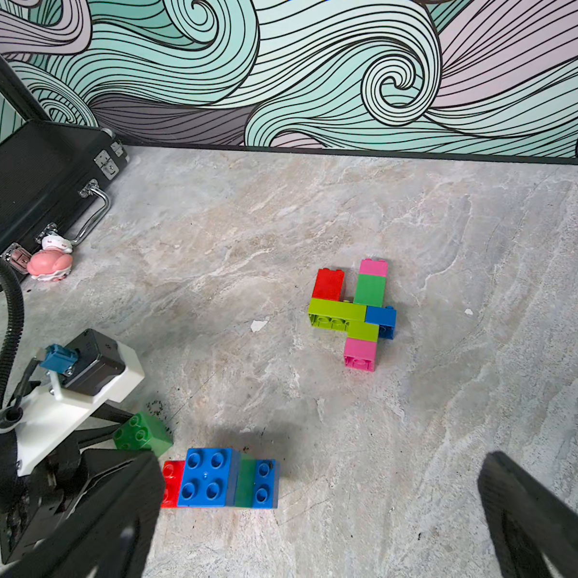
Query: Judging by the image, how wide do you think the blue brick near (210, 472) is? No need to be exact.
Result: About 4 centimeters.
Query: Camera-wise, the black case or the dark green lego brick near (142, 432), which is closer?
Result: The dark green lego brick.
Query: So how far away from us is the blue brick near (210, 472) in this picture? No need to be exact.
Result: About 22 centimeters.
